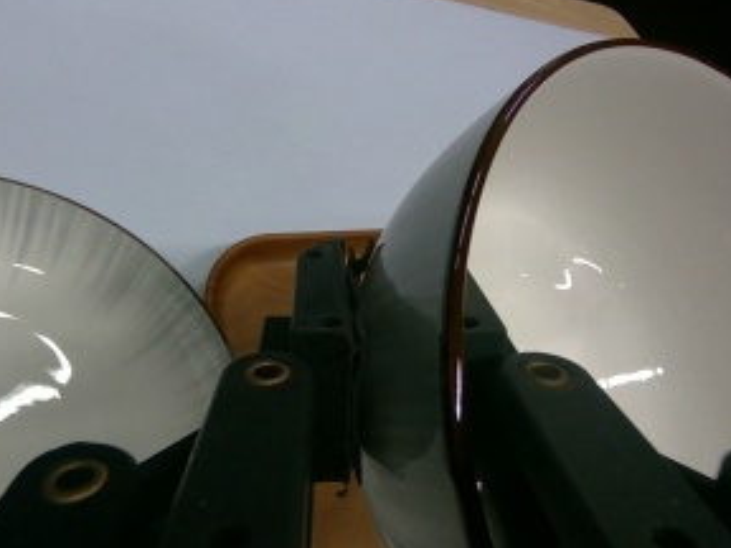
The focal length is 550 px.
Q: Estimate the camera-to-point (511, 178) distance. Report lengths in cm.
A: I'd say 16.1 cm.
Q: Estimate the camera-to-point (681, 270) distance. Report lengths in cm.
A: I'd say 17.2 cm.
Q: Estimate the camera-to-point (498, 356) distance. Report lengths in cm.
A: I'd say 8.1 cm.
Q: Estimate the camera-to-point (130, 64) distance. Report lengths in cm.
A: I'd say 25.8 cm.
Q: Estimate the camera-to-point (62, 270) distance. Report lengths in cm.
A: I'd say 17.5 cm.
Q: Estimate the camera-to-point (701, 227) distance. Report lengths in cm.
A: I'd say 16.6 cm.
